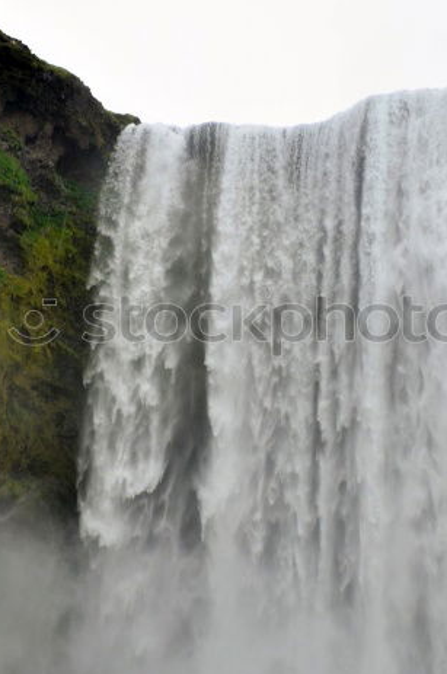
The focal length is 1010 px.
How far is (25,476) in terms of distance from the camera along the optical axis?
27.1 m

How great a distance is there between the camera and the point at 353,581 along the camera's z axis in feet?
84.1

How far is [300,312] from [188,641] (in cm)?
975

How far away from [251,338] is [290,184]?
5.44 meters

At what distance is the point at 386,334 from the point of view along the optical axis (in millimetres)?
27992

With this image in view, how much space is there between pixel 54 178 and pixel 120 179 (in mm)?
2339

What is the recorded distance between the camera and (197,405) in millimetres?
29189

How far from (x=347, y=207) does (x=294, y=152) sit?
9.95 feet

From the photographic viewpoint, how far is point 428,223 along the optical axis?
95.1 ft

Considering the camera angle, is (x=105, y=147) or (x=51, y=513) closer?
(x=51, y=513)

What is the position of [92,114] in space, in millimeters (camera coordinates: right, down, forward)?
(-4414, -7528, 34144)

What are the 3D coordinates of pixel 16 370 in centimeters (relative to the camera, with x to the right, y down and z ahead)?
(-569, 92, 2803)

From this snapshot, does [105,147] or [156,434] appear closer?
[156,434]

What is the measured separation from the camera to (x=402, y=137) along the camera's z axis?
30553 millimetres

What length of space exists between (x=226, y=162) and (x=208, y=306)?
17.4 ft

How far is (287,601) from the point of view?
26.0m

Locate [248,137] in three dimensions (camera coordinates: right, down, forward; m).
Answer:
(0.81, -6.52, 32.89)

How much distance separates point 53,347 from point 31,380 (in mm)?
1528

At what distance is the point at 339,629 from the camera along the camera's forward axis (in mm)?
25407

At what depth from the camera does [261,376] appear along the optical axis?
95.0 feet
